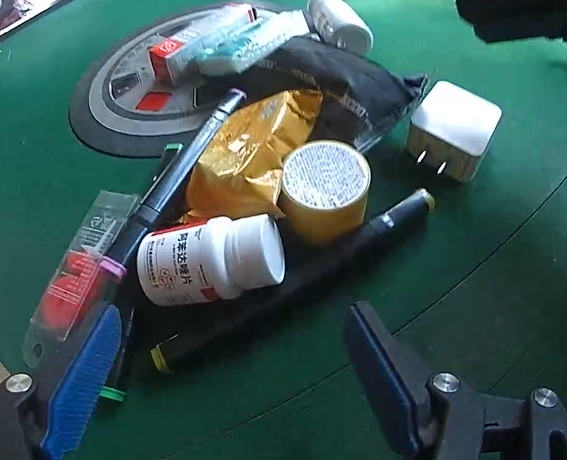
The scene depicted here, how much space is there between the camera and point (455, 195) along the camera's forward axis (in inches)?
7.36

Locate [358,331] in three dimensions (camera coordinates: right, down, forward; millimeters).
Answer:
(21, 28, 100)

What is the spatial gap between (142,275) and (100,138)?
148 mm

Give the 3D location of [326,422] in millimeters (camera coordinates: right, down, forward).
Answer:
(19, 78, 137)

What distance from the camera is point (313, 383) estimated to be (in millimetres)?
146

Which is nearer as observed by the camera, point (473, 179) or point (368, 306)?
point (368, 306)

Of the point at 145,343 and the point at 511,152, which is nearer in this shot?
the point at 145,343

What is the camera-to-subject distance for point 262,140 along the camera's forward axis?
16.5 cm

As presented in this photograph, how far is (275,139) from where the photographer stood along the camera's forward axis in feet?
0.546

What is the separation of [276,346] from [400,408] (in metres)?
0.090

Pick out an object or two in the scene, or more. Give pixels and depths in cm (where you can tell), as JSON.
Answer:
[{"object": "yellow pouch", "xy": [264, 139], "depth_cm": 16.5}, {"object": "pill bottle", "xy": [209, 261], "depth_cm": 13.9}, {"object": "bench", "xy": [355, 394]}, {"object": "charger", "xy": [456, 127], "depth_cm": 18.5}]

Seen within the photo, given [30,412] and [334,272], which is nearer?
[30,412]

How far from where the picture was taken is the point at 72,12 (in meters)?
0.426

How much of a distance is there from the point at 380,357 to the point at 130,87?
0.280m

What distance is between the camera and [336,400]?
0.465 feet

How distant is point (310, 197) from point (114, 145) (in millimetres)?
158

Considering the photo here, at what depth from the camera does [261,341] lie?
0.158 m

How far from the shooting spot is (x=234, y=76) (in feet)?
0.791
